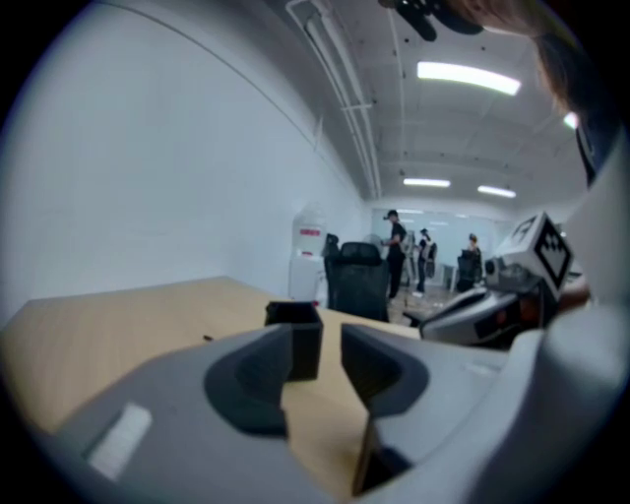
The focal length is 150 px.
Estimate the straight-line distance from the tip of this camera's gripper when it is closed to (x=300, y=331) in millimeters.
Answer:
109

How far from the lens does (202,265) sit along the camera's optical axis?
0.662m

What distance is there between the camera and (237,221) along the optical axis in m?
0.837

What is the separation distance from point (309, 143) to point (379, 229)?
371.1 cm

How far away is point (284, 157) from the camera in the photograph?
1.140 meters

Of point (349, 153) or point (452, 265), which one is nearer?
point (349, 153)

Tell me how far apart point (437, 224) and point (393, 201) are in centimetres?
152.7

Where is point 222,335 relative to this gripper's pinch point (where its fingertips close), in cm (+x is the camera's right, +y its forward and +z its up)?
(-22.8, 18.0, -14.3)

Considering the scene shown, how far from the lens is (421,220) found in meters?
3.847

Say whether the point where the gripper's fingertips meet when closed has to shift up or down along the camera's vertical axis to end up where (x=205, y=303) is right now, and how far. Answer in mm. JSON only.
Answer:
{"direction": "down", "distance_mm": 122}

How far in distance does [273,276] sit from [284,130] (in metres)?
1.273

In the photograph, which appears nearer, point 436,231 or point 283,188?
point 283,188

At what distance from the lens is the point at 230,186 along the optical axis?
758 mm

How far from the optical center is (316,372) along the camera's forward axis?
0.206m

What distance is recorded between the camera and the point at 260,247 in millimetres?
1026

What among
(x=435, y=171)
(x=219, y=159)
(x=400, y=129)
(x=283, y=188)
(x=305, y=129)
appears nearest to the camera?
(x=219, y=159)

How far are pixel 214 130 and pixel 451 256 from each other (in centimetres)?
532.1

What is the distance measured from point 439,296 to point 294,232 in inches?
139.57

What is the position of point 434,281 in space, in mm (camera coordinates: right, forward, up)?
(3458, 3638, -846)

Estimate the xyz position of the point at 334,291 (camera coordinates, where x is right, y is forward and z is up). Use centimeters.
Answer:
(12.3, 100.3, -27.5)

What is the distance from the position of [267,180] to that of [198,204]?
1.783ft

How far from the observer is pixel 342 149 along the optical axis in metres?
2.413

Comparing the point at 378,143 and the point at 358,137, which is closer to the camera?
the point at 358,137

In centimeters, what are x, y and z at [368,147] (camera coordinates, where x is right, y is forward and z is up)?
(93.2, 224.9, 188.2)

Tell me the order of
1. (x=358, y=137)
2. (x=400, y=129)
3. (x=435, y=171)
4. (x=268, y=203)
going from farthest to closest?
(x=435, y=171), (x=400, y=129), (x=358, y=137), (x=268, y=203)

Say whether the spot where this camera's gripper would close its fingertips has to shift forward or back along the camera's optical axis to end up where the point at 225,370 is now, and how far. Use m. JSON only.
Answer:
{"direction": "back", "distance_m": 0.055}

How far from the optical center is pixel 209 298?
1.524ft
